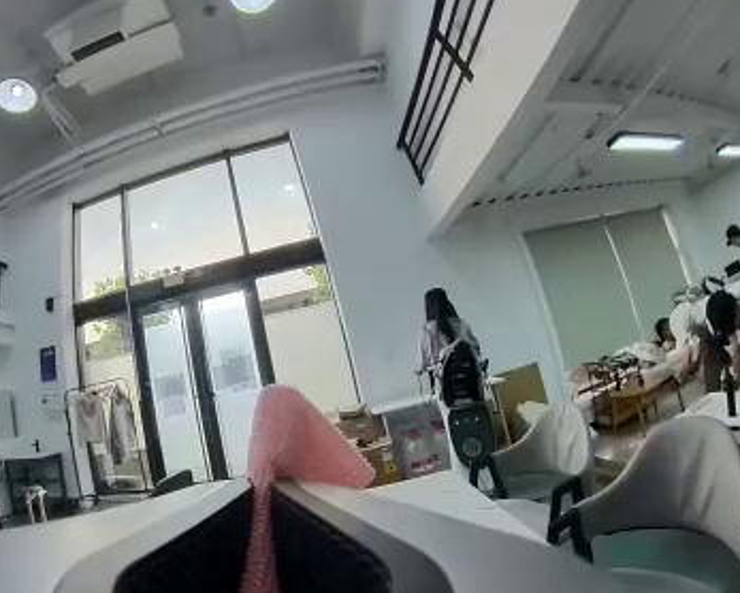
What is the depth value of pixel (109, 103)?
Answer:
315.9 cm.
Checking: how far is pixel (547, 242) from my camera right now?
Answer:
377.0 cm.
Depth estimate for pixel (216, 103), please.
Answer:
324.1 cm.
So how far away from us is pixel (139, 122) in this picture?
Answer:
297.6 cm.
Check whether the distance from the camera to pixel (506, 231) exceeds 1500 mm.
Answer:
Yes.
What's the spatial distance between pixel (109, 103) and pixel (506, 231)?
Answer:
528.1 cm.
